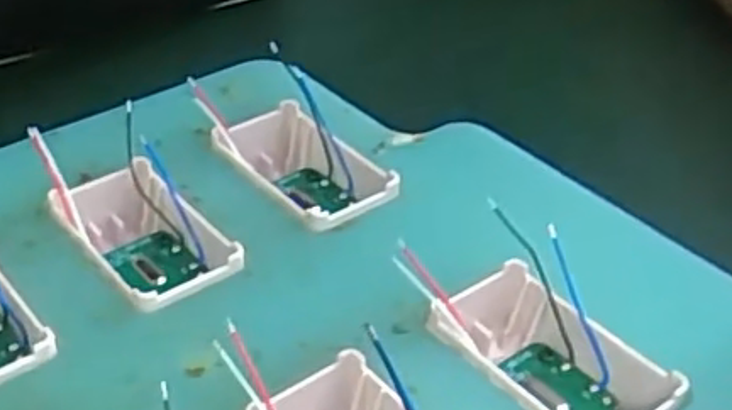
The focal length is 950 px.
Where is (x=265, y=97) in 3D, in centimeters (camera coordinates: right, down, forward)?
(-1.9, -2.0, 17.9)

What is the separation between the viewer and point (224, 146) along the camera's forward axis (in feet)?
0.550

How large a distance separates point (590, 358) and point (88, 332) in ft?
0.235

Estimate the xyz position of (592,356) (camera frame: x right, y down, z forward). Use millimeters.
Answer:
(31, 22, 140)

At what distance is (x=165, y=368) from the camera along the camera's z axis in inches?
4.99

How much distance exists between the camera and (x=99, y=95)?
0.255 metres

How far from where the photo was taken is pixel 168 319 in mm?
134

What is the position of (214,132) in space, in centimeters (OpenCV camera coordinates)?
(-2.7, -1.3, 16.9)

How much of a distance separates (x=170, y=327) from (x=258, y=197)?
1.31 inches

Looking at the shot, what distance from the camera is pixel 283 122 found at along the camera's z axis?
17.9 cm

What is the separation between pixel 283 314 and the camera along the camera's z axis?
13.6 cm

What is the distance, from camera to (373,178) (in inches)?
6.56

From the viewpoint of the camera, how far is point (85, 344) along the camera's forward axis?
0.129 m

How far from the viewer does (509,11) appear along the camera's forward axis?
29.3cm
